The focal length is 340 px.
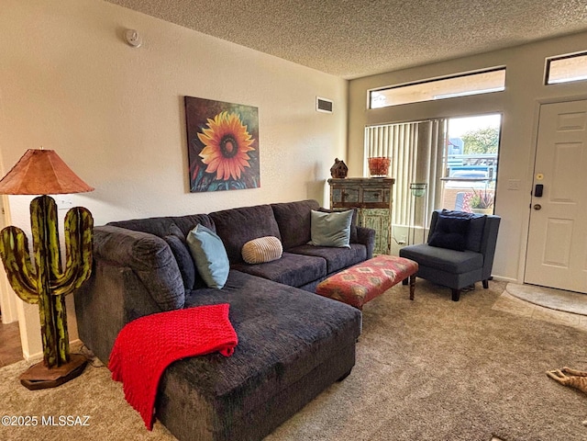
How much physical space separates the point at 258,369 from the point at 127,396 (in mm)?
777

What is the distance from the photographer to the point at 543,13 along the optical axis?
9.08ft

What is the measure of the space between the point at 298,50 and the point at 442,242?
8.33 ft

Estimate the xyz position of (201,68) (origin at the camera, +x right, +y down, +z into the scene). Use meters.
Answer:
(-0.84, -1.38, 3.12)

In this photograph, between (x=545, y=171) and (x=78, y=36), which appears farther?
(x=545, y=171)

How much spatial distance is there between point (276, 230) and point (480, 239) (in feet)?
6.90

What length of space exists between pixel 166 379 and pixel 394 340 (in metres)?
1.69

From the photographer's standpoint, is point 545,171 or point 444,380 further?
point 545,171

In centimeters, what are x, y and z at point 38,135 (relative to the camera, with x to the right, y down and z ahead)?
(-168, -56, 226)

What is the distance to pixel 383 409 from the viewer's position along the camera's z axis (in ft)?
6.03

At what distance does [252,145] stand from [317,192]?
1.35 meters

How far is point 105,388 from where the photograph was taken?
202 cm

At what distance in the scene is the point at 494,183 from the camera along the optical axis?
389 centimetres

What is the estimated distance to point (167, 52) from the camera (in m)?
2.87

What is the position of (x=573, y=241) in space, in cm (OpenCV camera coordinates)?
(284, 21, 348)

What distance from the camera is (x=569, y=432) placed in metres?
1.68

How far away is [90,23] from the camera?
95.4 inches

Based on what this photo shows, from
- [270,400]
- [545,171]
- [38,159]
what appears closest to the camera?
[270,400]

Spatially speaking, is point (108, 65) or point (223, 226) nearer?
point (108, 65)

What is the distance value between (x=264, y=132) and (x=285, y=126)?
0.37m

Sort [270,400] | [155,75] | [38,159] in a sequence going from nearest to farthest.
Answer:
[270,400]
[38,159]
[155,75]

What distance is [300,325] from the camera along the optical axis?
6.05ft

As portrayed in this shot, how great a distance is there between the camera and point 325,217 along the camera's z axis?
3793 millimetres
